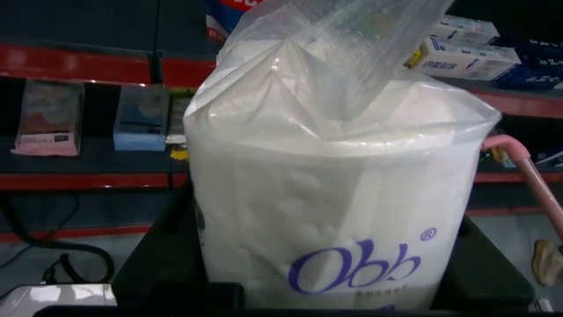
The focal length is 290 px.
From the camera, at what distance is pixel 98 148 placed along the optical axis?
0.721 m

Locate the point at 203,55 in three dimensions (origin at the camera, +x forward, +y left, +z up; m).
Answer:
(0.396, 0.105, 0.142)

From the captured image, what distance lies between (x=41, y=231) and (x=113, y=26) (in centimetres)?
88.7

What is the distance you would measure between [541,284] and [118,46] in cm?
211.0

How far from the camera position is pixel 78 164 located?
0.698 m

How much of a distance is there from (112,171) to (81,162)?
7.2cm

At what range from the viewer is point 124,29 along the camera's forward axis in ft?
1.265

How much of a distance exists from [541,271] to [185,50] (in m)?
2.024

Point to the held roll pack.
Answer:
[342, 194]

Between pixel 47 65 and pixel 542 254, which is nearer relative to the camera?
pixel 47 65

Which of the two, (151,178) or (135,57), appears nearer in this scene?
(135,57)

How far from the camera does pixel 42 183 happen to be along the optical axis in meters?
0.683

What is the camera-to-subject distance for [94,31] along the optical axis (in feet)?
1.225

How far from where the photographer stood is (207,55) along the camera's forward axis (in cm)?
39.6

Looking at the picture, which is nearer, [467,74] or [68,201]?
[467,74]

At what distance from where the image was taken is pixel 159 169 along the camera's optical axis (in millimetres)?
747

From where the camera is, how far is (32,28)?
14.02 inches

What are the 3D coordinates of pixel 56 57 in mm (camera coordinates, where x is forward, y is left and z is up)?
(362, 280, 127)
